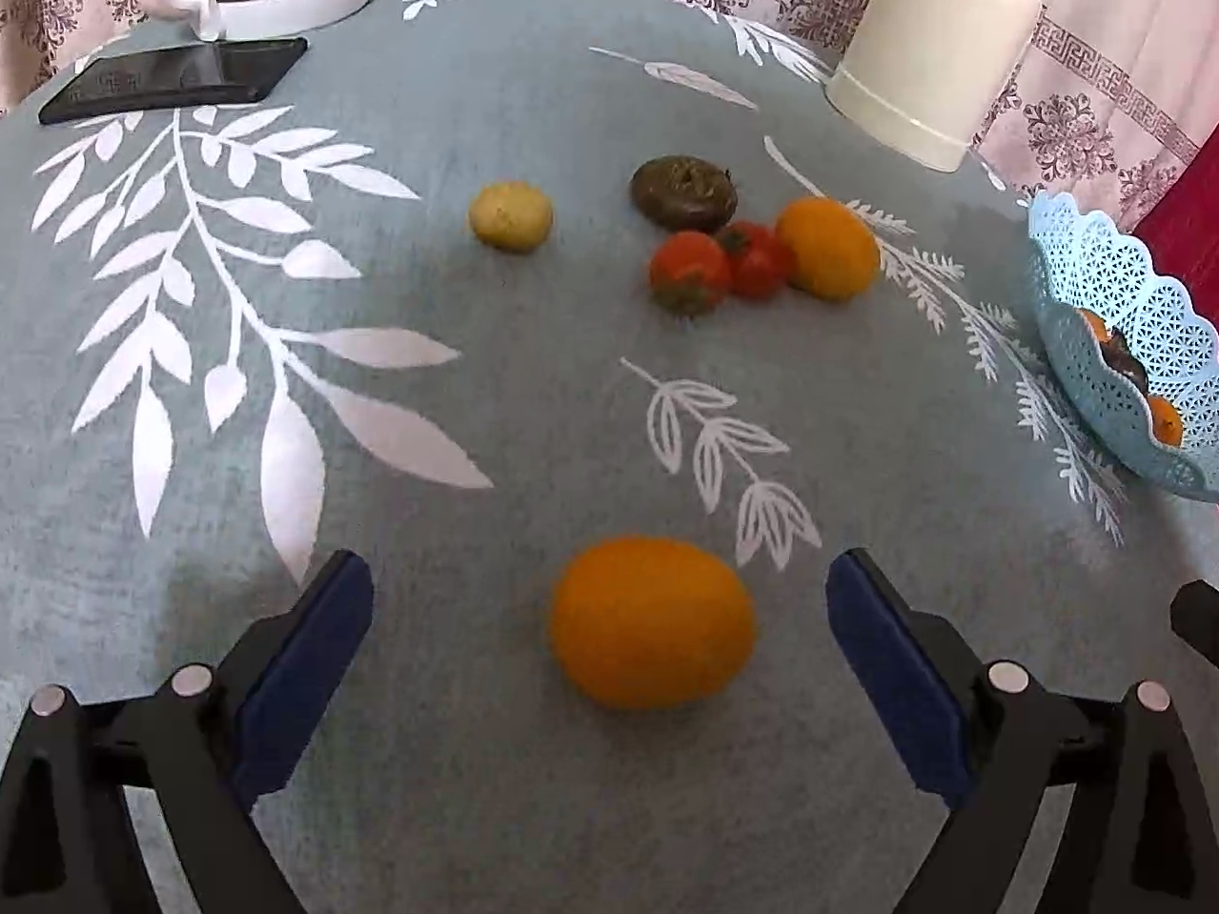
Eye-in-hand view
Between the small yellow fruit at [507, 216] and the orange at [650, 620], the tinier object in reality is the small yellow fruit.
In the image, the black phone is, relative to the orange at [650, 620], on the left.
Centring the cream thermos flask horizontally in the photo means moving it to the left.
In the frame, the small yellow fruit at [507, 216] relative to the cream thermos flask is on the left.
